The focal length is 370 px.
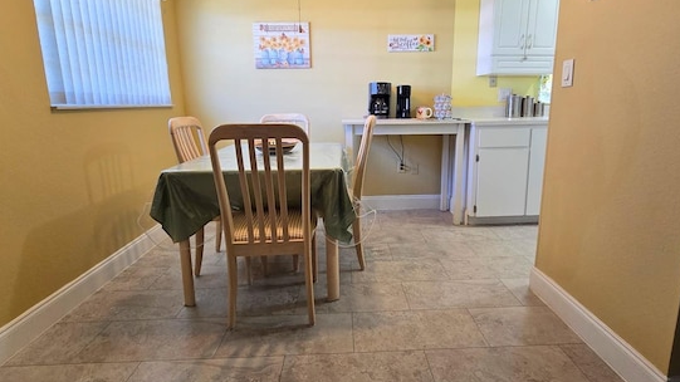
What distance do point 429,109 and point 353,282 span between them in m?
1.89

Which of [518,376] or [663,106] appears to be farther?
[518,376]

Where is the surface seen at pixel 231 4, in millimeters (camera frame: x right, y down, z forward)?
(-954, -1658, 3227)

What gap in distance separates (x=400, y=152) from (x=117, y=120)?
236 centimetres

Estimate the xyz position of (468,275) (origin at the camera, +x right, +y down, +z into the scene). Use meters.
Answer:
(0.78, 0.51, 2.20)

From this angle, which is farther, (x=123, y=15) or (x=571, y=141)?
(x=123, y=15)

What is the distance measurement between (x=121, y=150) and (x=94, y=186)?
0.37 m

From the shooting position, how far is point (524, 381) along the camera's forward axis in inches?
53.4

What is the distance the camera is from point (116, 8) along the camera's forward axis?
243 centimetres

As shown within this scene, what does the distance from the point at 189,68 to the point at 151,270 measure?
6.25ft

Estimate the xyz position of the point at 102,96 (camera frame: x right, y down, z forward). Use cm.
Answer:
(-144, -58, 226)

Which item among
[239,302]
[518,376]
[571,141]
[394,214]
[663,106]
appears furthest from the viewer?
[394,214]

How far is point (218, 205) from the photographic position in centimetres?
175

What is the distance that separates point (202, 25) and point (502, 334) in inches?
130

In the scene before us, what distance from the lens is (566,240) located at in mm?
1709

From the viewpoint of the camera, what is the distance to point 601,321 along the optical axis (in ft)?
4.87

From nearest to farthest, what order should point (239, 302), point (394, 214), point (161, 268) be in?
1. point (239, 302)
2. point (161, 268)
3. point (394, 214)

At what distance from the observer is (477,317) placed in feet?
5.82

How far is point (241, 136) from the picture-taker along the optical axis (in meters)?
1.39

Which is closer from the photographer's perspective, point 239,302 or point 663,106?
point 663,106

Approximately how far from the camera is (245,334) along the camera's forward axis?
1702mm

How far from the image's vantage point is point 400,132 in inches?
122

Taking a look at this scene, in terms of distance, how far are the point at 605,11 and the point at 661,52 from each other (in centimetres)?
36
